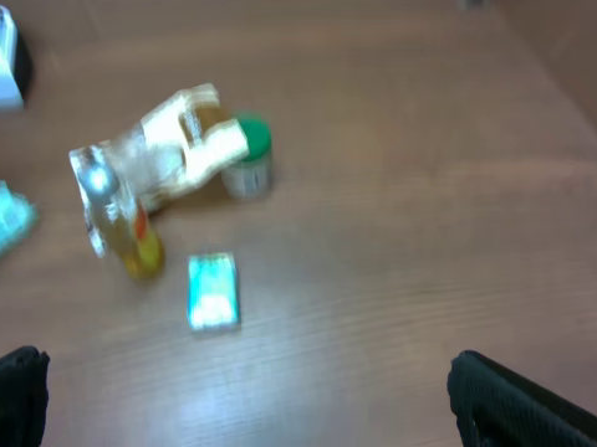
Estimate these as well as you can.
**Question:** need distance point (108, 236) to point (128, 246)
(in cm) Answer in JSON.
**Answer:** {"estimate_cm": 2.5}

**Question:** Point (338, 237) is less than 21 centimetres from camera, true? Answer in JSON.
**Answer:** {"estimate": false}

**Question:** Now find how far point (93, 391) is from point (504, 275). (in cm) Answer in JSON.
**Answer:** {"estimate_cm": 46.6}

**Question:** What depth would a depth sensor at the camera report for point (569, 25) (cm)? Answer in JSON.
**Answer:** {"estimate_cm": 62.9}

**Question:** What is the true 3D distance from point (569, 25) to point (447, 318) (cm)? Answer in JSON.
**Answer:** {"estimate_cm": 49.1}

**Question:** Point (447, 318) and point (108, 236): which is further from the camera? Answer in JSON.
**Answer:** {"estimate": "point (447, 318)"}

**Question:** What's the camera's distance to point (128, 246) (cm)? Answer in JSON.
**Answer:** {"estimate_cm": 39.6}

